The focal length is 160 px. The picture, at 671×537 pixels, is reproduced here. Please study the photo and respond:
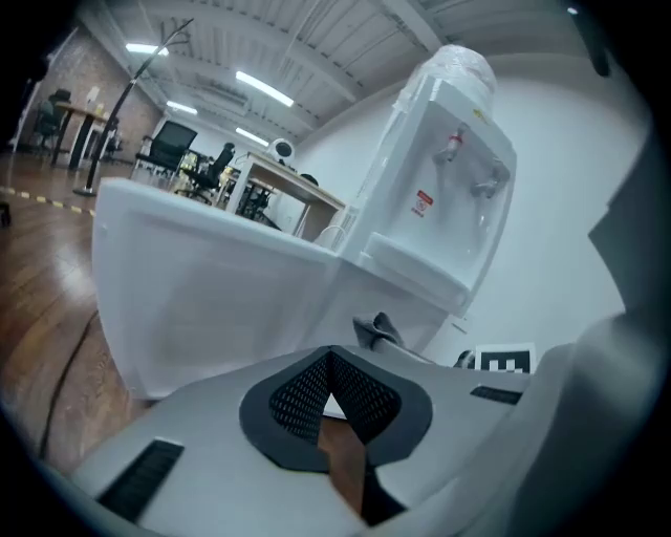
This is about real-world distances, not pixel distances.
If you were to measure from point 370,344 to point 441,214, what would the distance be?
25.2 cm

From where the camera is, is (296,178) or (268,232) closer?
(268,232)

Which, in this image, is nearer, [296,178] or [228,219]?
[228,219]

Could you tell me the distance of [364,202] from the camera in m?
0.223

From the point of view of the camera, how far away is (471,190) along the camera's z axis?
22.4 cm

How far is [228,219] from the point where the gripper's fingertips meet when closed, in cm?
15.8

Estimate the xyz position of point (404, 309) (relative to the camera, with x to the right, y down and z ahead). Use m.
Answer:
(0.148, 0.092, 0.308)

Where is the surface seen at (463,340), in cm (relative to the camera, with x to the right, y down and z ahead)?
(60.9, 34.6, 57.3)

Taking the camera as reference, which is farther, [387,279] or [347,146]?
[347,146]

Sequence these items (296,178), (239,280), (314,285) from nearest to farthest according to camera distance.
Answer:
(239,280)
(314,285)
(296,178)

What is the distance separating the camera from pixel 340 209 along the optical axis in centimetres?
146.1

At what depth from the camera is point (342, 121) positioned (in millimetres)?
2292

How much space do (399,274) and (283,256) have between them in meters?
0.176

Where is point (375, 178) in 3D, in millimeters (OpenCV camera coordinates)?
(64, -131, 216)

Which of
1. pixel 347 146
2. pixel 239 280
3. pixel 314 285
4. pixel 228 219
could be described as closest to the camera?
pixel 228 219

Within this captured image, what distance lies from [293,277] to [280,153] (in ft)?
5.419

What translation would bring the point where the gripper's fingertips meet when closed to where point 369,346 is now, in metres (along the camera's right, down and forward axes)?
(0.044, 0.061, 0.098)

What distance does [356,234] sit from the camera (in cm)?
22.7

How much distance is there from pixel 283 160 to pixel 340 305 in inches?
64.18

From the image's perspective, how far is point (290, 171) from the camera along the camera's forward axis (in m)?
1.126

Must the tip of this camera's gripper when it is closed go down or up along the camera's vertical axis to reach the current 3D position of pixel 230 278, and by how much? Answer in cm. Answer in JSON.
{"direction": "up", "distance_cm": 3.7}

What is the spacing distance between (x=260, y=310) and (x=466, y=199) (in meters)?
0.401

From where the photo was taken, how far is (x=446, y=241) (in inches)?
9.91

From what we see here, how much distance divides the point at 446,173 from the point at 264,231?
0.302 metres

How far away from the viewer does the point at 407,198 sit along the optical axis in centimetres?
24.0

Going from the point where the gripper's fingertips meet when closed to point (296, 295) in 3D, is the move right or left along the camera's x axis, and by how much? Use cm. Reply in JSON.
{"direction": "left", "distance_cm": 6.8}

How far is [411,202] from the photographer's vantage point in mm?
244
